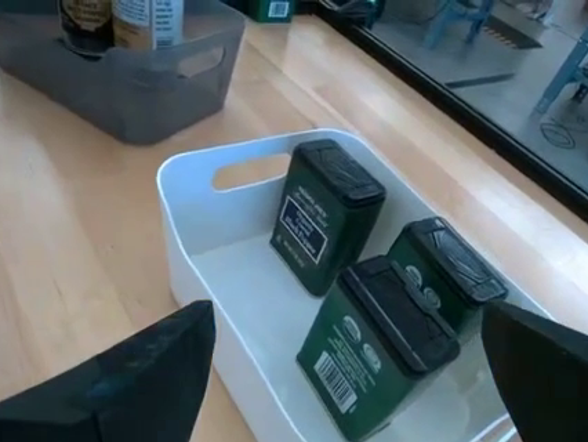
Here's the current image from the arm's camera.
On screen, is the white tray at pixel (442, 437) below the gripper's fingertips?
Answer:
yes
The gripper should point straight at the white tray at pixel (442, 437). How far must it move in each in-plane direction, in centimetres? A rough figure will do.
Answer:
6 centimeters to the right, then 13 centimeters down
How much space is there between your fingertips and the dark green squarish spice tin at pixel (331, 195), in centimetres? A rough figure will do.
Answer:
15 centimeters
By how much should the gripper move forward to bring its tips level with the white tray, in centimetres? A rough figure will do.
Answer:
10 centimeters
